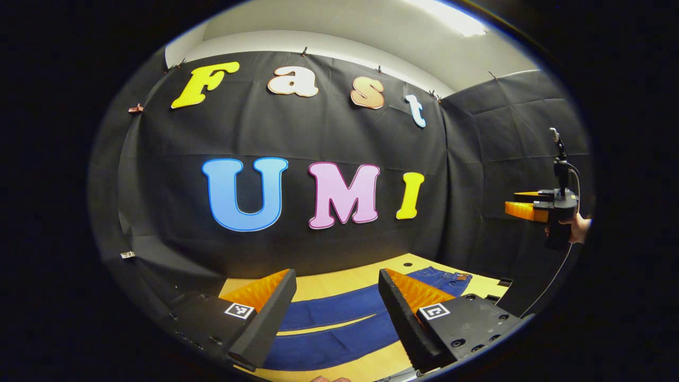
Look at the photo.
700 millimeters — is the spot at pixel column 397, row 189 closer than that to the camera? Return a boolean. False
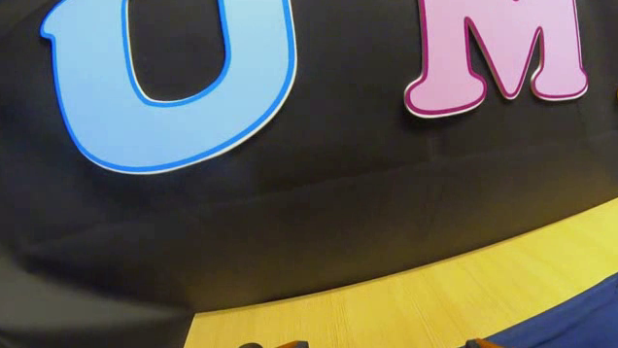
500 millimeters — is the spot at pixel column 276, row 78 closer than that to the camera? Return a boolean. True
